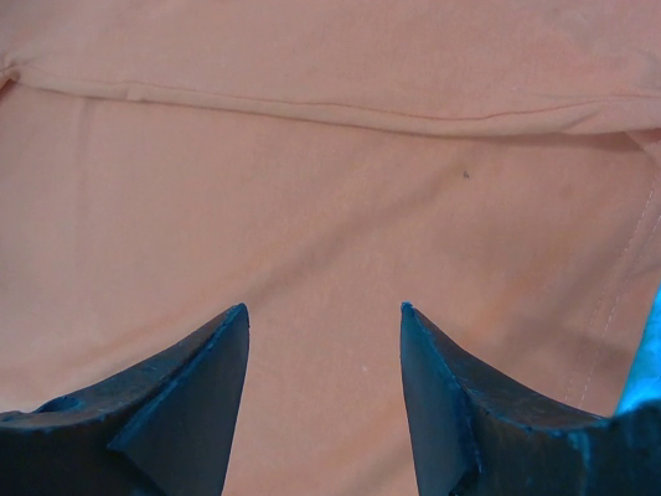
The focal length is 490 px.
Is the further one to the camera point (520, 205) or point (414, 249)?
point (414, 249)

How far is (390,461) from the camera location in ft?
0.78

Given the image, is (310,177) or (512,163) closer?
(512,163)

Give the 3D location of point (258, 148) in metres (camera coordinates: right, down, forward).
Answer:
(-0.037, -0.051, 0.252)

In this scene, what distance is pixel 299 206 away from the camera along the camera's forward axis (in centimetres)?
24.5

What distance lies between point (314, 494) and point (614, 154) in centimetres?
21.8

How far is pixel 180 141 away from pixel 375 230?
4.80 inches

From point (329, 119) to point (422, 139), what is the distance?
0.05 metres

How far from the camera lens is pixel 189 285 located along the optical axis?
0.909 feet

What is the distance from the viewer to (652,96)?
0.18m

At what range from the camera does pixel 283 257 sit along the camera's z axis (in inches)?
9.91

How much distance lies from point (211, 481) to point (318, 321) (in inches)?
5.54

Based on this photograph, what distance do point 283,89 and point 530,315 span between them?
0.515 ft

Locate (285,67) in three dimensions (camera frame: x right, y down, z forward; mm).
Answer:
(-22, -89, 242)

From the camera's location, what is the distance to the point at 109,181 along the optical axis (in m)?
0.29

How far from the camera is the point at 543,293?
0.20m

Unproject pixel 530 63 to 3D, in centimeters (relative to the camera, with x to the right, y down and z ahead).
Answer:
(8.1, -7.5, 19.7)

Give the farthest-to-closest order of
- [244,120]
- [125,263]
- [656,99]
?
[125,263], [244,120], [656,99]

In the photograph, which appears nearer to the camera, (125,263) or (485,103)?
(485,103)

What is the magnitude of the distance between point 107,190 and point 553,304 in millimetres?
253

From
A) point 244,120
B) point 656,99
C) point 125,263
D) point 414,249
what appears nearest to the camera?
point 656,99

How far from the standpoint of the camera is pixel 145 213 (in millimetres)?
285

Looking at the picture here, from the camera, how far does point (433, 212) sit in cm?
21.9
